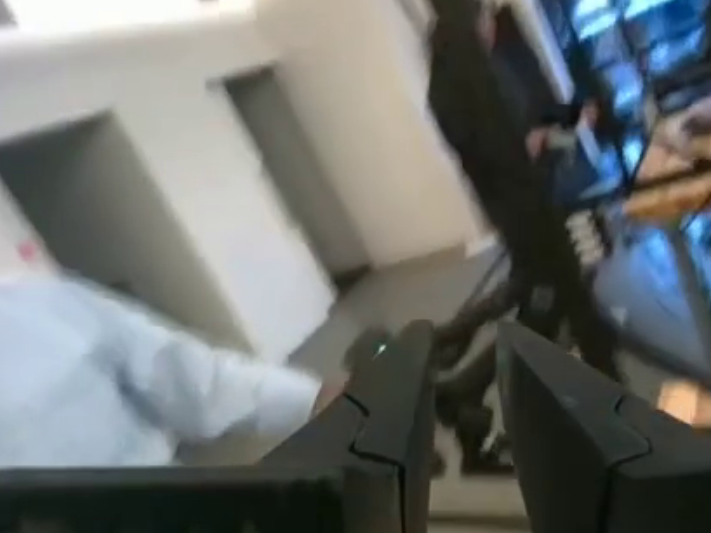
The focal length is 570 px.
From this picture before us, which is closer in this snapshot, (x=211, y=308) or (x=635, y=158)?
(x=635, y=158)

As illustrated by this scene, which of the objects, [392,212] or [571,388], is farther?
[392,212]

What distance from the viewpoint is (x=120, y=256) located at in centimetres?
477.9

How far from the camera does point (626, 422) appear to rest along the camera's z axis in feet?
0.21

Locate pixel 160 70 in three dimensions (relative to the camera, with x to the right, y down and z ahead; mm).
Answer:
(-1535, -1577, 4671)

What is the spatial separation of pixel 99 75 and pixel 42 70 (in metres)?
0.37

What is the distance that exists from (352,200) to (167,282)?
180.4 centimetres

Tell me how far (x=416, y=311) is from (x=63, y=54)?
3.12 meters

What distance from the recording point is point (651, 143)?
2117 mm

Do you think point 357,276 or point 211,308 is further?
point 357,276

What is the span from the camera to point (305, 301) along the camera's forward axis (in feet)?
17.03

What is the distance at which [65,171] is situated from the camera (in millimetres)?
4622

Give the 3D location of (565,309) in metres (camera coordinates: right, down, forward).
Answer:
(0.254, 0.052, 0.655)

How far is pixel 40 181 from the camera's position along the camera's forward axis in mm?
4695

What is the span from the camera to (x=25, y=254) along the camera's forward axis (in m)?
3.82

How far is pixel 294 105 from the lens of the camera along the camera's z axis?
536.9 cm

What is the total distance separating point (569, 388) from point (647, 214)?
1.74 m

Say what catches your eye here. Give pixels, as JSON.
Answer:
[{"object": "light shirt", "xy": [79, 391]}]
